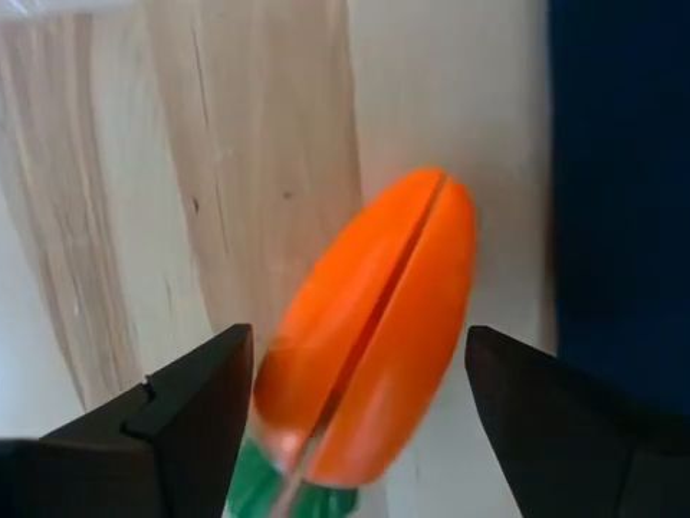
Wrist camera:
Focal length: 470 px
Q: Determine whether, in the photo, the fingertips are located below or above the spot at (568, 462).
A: Above.
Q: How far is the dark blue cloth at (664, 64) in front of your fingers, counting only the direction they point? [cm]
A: 2.5cm.
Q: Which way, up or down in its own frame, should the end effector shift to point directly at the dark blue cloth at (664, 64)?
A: Up.
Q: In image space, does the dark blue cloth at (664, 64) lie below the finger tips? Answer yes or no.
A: No.
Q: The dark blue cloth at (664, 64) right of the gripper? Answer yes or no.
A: Yes.
